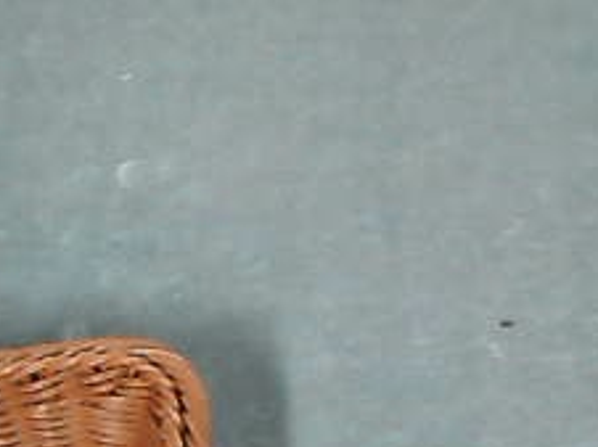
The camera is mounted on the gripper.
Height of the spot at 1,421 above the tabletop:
4.4 centimetres.
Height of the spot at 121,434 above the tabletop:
3.4 centimetres.
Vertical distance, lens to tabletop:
45.7 centimetres.
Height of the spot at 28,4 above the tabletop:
0.0 centimetres.
